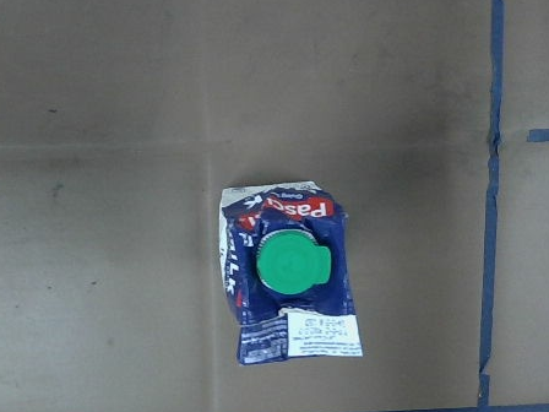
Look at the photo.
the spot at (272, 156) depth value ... 460 mm
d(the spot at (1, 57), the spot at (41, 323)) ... 215 mm
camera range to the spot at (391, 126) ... 465 mm
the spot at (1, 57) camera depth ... 434 mm
